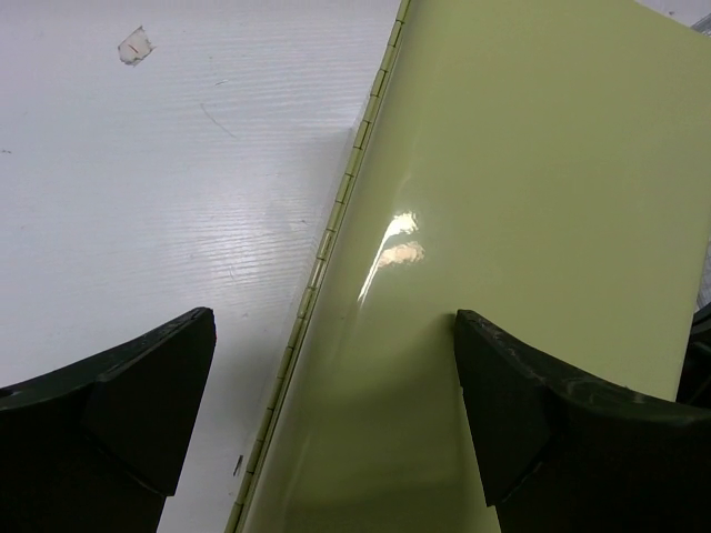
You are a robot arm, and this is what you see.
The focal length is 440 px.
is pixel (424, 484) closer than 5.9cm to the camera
no
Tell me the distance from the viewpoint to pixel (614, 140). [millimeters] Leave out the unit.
166
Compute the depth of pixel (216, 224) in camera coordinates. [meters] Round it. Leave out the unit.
0.34
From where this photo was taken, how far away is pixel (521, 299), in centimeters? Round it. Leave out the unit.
16
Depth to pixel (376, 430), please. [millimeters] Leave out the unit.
144
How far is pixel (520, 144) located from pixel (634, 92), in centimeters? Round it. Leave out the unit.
6
